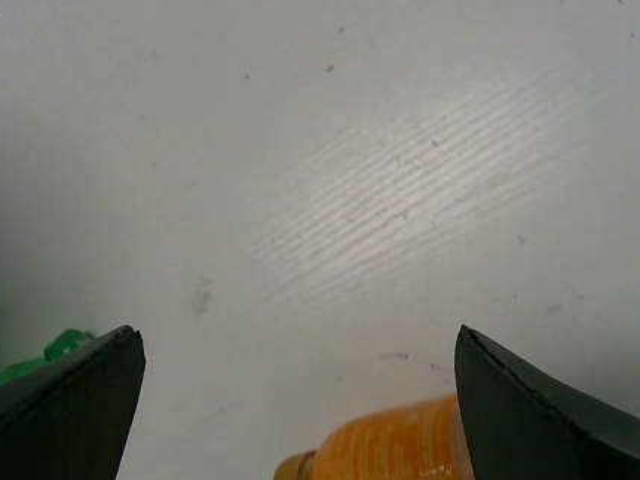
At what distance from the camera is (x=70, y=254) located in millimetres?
395

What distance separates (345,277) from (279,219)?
0.052 metres

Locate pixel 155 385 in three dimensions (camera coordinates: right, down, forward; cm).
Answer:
(-10.5, 9.3, 36.6)

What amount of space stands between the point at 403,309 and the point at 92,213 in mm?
218

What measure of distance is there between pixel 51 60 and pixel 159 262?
0.539 ft

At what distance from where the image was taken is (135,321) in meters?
0.373

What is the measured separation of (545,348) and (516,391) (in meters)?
0.195

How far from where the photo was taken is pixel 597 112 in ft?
0.908

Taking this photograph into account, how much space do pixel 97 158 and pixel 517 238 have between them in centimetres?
27.0

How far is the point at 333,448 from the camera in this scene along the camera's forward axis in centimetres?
26.8

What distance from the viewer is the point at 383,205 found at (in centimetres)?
31.4

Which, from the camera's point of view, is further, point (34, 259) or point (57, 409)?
point (34, 259)

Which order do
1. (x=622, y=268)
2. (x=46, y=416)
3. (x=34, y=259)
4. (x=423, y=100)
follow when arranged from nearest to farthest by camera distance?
(x=46, y=416), (x=622, y=268), (x=423, y=100), (x=34, y=259)

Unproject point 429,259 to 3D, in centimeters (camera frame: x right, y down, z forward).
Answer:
(5.7, 1.0, 30.4)

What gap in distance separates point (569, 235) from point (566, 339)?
5.0cm

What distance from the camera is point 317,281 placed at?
32.8 cm

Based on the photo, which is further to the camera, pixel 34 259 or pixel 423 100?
pixel 34 259

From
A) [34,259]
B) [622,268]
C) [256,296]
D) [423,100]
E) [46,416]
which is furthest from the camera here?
[34,259]

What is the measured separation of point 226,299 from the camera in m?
0.349

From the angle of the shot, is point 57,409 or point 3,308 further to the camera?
point 3,308

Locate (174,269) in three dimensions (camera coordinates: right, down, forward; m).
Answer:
(-0.091, 0.019, 0.363)

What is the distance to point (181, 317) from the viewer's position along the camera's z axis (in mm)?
360

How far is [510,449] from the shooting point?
10.6 centimetres
